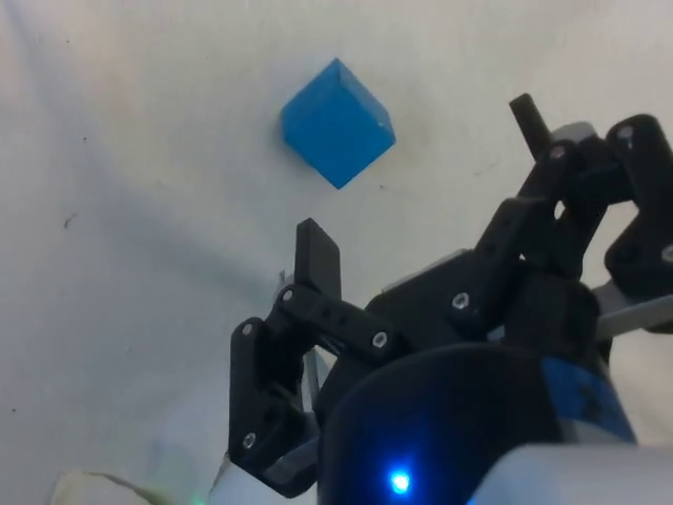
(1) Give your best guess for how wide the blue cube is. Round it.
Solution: About 0.06 m.
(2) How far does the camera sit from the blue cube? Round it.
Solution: About 0.38 m.
